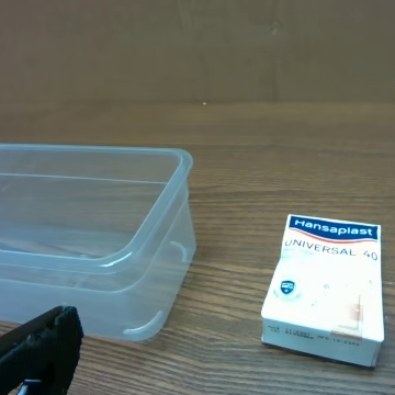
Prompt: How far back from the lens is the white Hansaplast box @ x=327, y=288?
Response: 25.0 centimeters

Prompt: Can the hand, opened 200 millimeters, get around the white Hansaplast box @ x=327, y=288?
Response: yep

